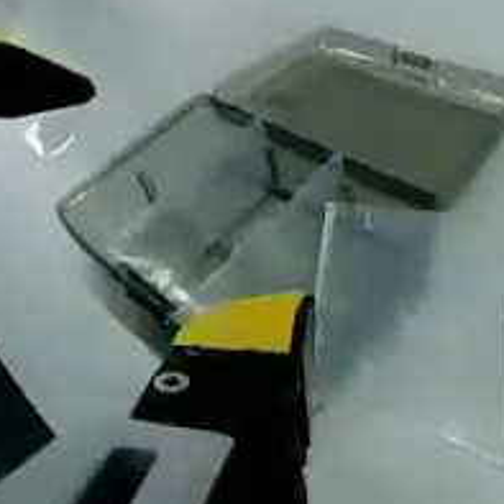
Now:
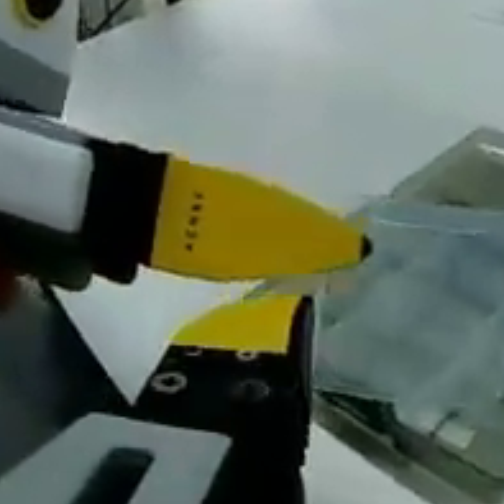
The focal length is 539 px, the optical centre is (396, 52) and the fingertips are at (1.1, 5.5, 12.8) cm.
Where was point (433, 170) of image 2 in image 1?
[268, 69]
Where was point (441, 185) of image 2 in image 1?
[275, 84]
